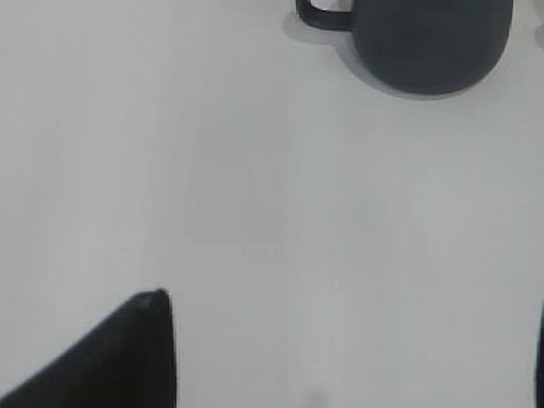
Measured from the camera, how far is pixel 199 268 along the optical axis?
1.106ft

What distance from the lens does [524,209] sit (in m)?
0.339

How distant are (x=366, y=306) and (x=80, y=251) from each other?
13.7 cm

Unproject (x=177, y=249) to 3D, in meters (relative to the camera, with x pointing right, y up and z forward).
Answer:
(-0.044, -0.021, 0.345)

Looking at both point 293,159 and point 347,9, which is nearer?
point 293,159

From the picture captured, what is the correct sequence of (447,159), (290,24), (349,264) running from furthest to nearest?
(290,24) > (447,159) > (349,264)

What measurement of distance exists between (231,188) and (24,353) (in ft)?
0.384

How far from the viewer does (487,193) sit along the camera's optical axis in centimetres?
34.7

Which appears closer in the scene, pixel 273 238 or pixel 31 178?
pixel 273 238

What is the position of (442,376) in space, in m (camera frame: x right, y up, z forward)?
(0.069, -0.070, 0.294)

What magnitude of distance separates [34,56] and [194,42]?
0.312 ft

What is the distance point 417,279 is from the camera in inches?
12.65

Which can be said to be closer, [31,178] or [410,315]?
[410,315]

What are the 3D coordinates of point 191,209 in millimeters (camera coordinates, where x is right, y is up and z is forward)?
(-39, -2, 359)

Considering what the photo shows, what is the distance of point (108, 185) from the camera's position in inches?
14.68

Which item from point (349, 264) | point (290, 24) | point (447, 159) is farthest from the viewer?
point (290, 24)

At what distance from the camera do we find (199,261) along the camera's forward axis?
33.9 cm

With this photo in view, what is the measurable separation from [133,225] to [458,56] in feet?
0.605

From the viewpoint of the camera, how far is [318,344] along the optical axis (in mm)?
308

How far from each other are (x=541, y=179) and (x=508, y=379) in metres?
0.109

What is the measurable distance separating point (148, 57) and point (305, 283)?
0.609ft

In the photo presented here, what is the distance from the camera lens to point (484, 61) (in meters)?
0.372

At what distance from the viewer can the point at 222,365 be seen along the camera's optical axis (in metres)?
0.307
